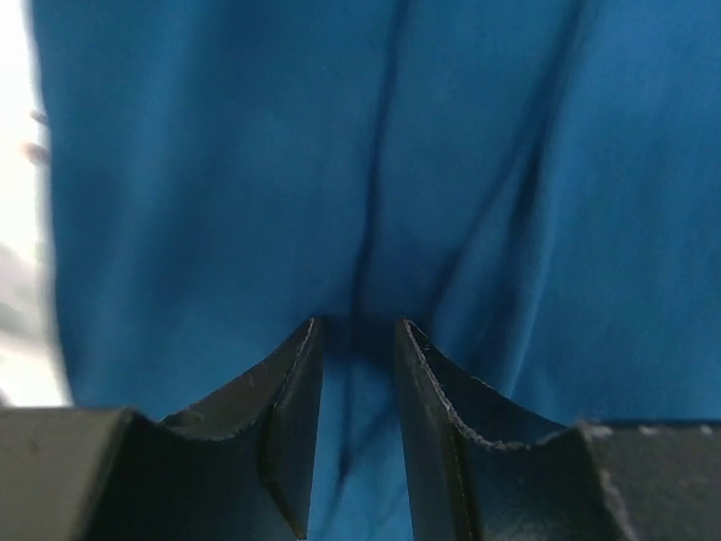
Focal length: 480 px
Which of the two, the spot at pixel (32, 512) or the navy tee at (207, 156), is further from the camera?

It would be the navy tee at (207, 156).

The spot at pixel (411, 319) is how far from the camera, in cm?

Roughly 14.8 cm from the viewpoint.

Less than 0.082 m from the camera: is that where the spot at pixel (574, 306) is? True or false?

False.

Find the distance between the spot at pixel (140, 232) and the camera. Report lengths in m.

Somewhere near 0.148 m.

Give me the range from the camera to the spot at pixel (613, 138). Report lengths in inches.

Estimated at 4.5 in.

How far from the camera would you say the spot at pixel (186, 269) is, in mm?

It's about 153 mm away.

